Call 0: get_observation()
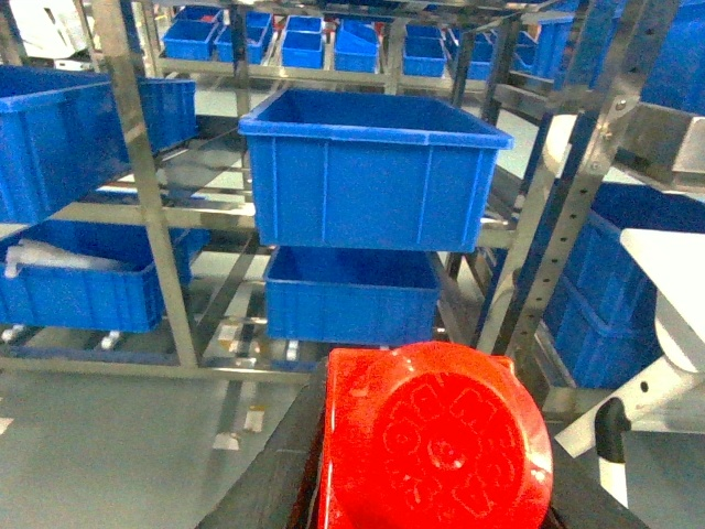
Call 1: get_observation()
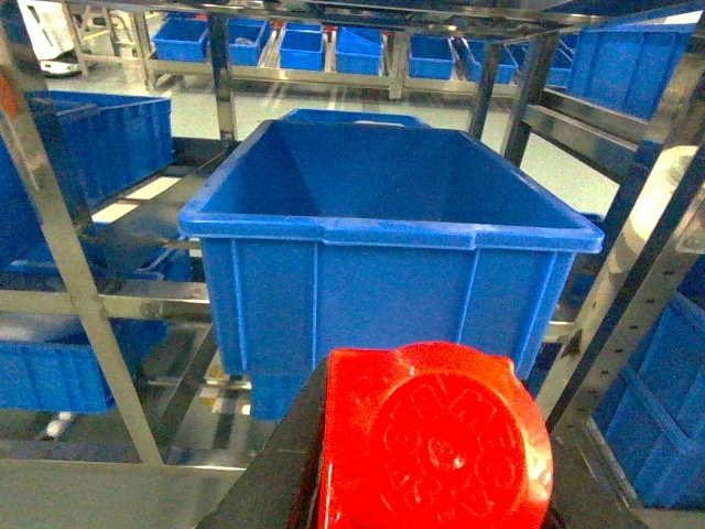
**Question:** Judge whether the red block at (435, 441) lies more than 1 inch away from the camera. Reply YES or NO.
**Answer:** YES

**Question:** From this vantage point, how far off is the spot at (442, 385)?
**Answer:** 2.6 inches

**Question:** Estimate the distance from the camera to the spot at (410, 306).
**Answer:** 15.3 inches

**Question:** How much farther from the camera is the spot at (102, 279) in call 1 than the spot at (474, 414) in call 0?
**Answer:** 20.0 inches

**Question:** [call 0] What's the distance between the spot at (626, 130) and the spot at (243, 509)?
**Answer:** 33.1 inches

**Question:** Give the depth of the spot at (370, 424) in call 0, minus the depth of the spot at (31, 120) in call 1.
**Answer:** -14.3 inches

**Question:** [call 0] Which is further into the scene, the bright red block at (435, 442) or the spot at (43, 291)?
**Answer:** the spot at (43, 291)

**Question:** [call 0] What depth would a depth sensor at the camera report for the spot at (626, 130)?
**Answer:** 28.3 inches

